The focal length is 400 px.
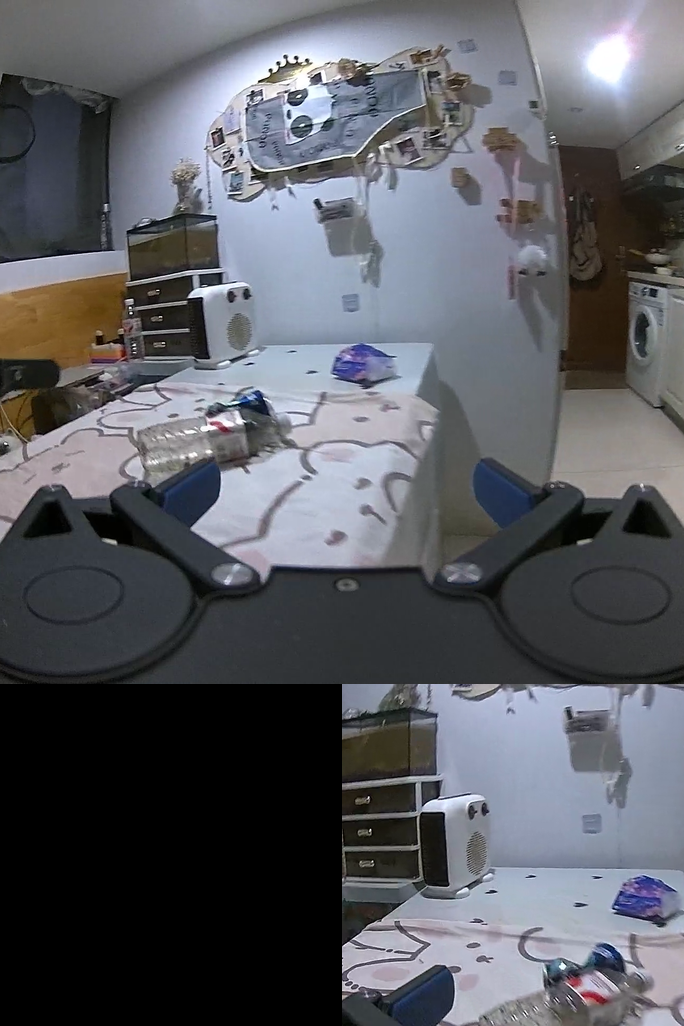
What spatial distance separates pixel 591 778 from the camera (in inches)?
46.00

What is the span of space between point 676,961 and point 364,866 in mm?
922

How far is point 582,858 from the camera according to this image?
1230 mm

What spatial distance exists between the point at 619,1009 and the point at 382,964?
40.8cm

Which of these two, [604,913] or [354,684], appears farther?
[354,684]

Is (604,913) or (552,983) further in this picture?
(604,913)

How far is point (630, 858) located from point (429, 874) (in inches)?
23.78

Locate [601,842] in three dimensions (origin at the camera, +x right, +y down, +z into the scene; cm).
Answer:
(26.9, -3.8, 120.4)

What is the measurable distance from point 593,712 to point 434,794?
53.2 cm

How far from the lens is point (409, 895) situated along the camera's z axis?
3.567ft

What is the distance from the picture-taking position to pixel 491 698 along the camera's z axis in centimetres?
119.4

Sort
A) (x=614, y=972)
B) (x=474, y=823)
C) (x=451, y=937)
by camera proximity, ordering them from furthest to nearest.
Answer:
(x=474, y=823), (x=451, y=937), (x=614, y=972)

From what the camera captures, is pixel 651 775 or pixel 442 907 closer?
pixel 442 907

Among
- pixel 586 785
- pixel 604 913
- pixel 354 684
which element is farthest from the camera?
pixel 354 684

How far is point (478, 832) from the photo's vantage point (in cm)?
104.8

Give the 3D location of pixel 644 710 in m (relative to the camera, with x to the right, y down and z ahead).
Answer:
(0.373, -0.432, 1.082)

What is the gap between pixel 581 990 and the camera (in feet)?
1.40

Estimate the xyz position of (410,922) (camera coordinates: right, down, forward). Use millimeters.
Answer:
(-209, 132, 782)

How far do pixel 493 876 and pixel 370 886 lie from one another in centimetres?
35.6

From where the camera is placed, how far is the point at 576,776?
1.18 meters

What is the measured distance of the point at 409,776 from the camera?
108.6 cm

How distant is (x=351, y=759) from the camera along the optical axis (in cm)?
114.1

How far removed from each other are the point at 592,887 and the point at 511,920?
281 mm
